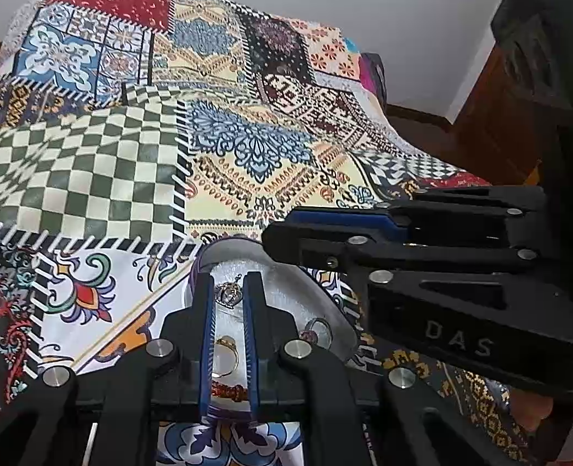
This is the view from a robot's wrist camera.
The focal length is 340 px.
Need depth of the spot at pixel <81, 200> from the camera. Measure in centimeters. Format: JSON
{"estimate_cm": 18.2}
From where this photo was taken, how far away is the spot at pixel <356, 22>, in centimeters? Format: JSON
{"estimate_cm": 138.9}
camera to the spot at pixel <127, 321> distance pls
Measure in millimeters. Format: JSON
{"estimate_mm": 164}
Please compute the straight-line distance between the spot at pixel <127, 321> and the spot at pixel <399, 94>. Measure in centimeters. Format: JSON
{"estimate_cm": 205.7}
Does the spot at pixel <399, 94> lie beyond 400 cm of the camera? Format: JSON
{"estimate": false}
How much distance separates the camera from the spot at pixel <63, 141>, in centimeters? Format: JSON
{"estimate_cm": 19.8}
